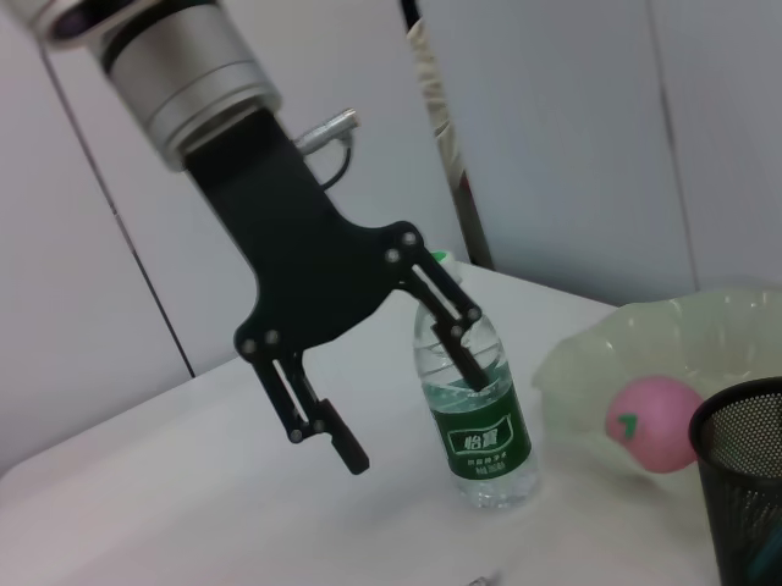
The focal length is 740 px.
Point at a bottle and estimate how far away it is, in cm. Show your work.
Position in the image: (482, 427)
Edges: (432, 416), (514, 391)
Span in pixels = √((514 − 432)² + (416 − 391)²) = 86 px
Real span ≈ 5.6 cm
Distance from the camera = focal length × real span / span in pixels = 740 × 5.6 / 86 = 48.2 cm
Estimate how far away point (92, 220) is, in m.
0.822
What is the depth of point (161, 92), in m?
0.297
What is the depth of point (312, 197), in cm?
31.9
